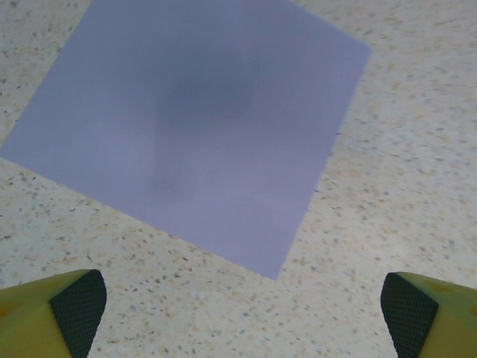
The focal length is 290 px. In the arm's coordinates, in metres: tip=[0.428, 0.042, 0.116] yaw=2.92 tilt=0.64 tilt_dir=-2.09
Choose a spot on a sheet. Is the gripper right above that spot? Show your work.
Sheet: at (194, 127)
Going straight down, the gripper lands at: (210, 249)
Offset right in the picture: about -0.013 m
Offset up in the picture: about 0.084 m
Picture right, in the arm's axes = (cos(yaw), sin(yaw)) = (cos(2.92), sin(2.92)) = (-0.976, 0.220)
Picture up, in the arm's axes = (-sin(yaw), cos(yaw)) = (-0.220, -0.976)
Move = offset right * picture right + offset up * picture up = -0.013 * (-0.976, 0.220) + 0.084 * (-0.220, -0.976) = (-0.006, -0.085) m
Target = tip + move = (0.428, 0.042) + (-0.006, -0.085) = (0.422, -0.043) m
Length of the move = sqrt((-0.006)^2 + (-0.085)^2) = 0.085 m
Lined up (within 0.02 m)? 0.085 >= 0.02, so no
